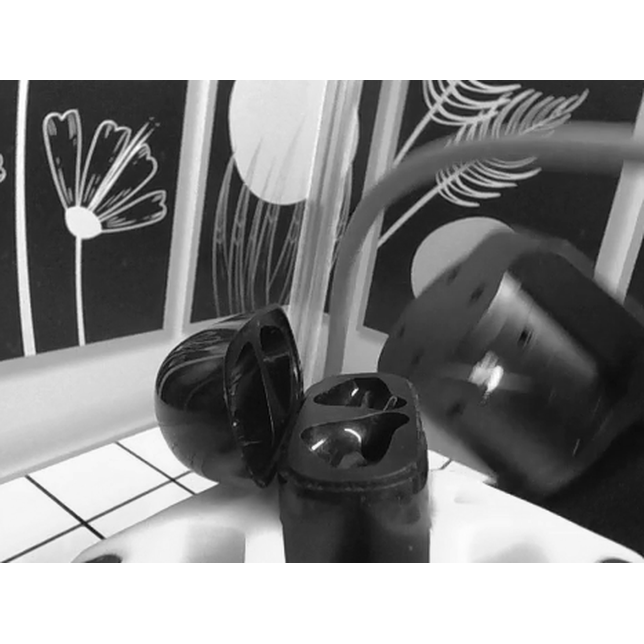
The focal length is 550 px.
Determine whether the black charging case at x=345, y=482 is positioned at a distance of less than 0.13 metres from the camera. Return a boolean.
True
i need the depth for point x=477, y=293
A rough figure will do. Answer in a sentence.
I'd estimate 0.16 metres.
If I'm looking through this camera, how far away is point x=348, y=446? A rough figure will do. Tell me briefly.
Depth: 0.08 metres.
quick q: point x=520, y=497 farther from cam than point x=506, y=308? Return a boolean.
True
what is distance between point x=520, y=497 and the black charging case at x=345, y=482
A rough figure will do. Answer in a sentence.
That's roughly 0.13 metres.
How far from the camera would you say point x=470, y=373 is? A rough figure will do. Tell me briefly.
Close to 0.15 metres.
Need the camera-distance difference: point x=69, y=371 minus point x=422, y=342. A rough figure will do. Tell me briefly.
0.43 metres farther.
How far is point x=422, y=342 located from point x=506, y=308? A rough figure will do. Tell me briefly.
Roughly 0.03 metres in a straight line.
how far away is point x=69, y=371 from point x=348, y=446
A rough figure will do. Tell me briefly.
Straight line: 0.59 metres.
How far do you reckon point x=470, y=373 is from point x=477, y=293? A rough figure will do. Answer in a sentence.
I get 0.03 metres.
